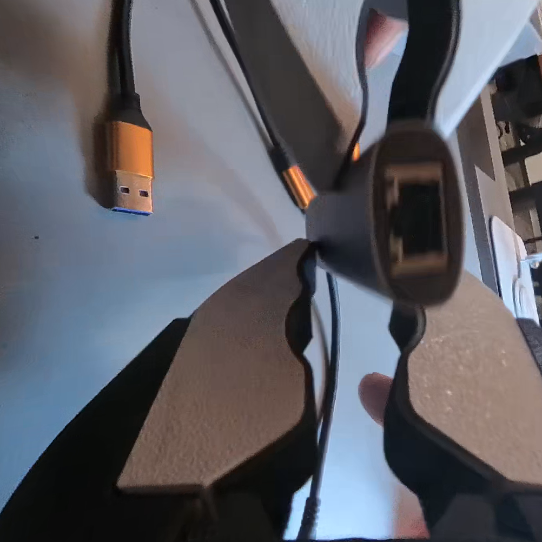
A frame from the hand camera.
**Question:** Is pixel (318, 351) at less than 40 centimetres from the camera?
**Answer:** Yes

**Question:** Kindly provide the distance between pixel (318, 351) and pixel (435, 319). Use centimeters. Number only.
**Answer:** 12.7

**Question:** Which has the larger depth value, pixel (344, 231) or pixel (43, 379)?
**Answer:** pixel (43, 379)

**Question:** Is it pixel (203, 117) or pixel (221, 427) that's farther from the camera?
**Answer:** pixel (203, 117)

